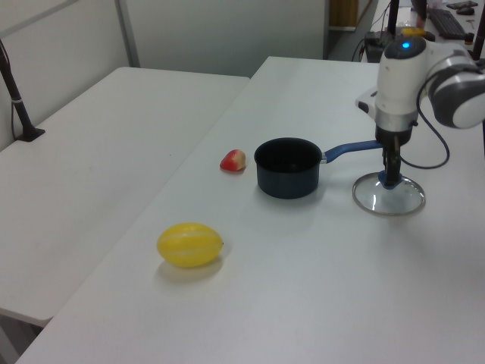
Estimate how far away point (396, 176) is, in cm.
99.9
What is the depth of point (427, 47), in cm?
82.4
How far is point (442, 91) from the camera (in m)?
0.815
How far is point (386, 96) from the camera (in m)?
0.886
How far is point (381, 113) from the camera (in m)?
0.924
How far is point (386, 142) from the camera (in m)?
0.978
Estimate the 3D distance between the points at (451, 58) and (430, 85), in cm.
5.7
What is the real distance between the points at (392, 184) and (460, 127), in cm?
25.3
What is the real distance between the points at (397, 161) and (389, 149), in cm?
3.3
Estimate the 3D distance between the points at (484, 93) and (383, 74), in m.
0.175
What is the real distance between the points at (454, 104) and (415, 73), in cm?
8.9
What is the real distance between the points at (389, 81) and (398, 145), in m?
0.175
